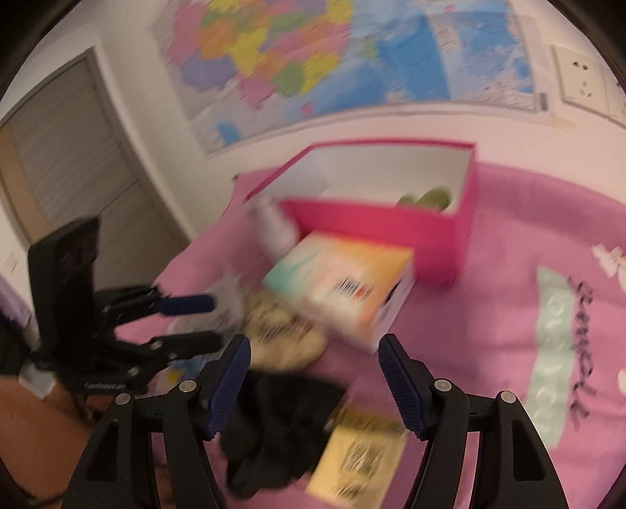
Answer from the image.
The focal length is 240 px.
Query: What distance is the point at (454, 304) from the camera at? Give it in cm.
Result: 20.8 centimetres.
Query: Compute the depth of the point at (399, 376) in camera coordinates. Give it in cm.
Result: 8.5 centimetres.
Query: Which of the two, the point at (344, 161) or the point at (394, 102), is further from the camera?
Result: The point at (344, 161).
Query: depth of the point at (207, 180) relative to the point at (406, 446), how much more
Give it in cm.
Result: 70.1 centimetres.
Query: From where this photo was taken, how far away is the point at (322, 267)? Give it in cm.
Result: 22.6 centimetres.
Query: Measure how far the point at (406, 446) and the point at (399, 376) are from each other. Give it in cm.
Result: 10.7 centimetres.
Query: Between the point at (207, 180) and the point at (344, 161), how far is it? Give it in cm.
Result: 68.1 centimetres.
